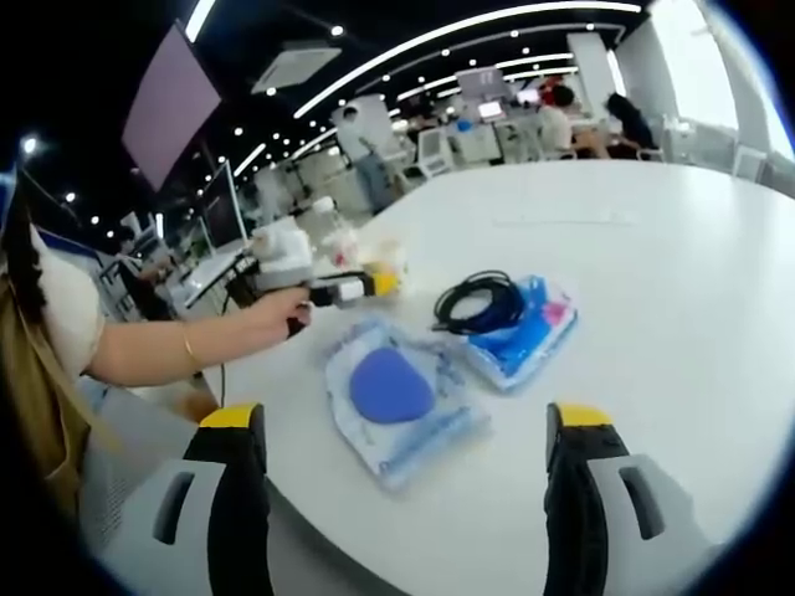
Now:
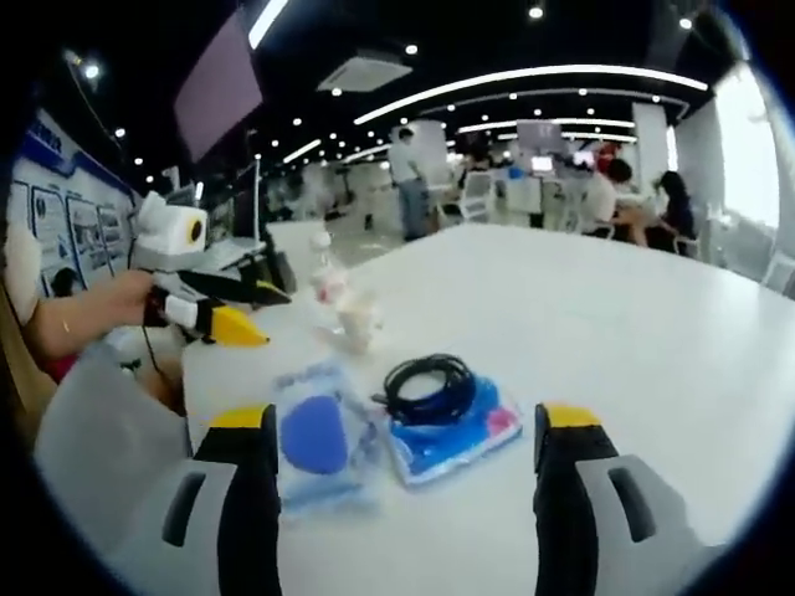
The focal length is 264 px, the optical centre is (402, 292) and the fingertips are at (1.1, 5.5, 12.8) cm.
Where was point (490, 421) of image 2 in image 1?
[547, 314]
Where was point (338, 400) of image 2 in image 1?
[396, 346]
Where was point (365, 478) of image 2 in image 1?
[465, 399]
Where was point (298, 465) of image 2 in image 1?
[384, 421]
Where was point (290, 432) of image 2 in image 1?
[360, 393]
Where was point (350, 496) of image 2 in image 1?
[462, 420]
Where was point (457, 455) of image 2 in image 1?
[534, 350]
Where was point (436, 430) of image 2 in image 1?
[506, 333]
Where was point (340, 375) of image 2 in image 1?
[387, 324]
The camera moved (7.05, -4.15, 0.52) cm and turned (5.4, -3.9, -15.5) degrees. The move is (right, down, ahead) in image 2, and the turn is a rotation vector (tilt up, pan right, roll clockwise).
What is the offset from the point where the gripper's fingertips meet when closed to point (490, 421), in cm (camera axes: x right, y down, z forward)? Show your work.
In image 1: (547, 314)
Lens distortion: too large to triangulate
Depth by eye ≈ 23.7 cm
Right of the camera ≈ 9.0 cm
Down from the camera ≈ 13.1 cm
From the fingertips = (right, down, depth) - fingertips = (9.0, 13.1, 23.7) - (1.1, 5.5, 12.8) = (7.9, 7.6, 10.9) cm
Between the fingers? no
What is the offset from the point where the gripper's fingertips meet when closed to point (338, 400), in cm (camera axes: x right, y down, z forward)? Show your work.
In image 1: (396, 346)
Lens distortion: too large to triangulate
Depth by eye ≈ 29.9 cm
Right of the camera ≈ -7.9 cm
Down from the camera ≈ 13.2 cm
From the fingertips = (right, down, depth) - fingertips = (-7.9, 13.2, 29.9) - (1.1, 5.5, 12.8) = (-9.0, 7.7, 17.1) cm
Between the fingers? no
